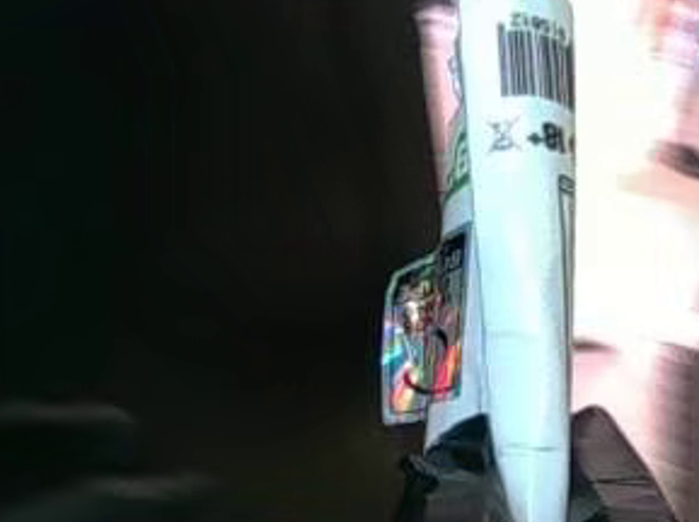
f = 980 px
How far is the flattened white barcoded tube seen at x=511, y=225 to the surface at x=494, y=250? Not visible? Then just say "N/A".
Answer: 4mm
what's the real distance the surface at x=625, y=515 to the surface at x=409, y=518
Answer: 18mm
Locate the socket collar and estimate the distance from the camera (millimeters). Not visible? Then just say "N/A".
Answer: N/A
